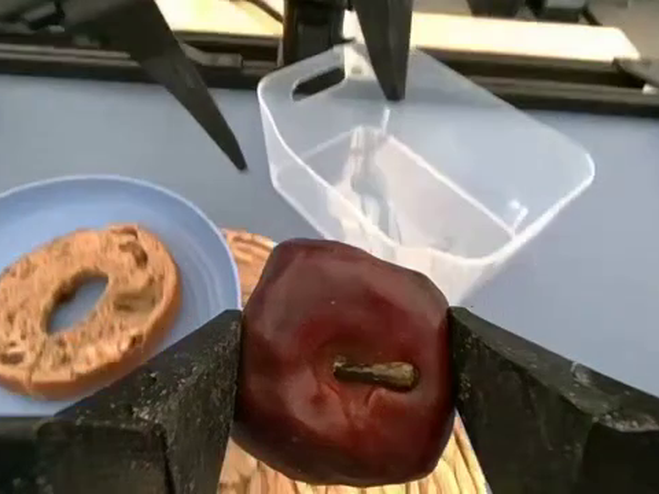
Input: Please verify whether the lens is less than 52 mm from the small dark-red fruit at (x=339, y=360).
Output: No
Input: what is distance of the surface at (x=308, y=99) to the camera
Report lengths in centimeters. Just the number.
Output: 38.3
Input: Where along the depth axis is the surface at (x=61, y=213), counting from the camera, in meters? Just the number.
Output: 0.268
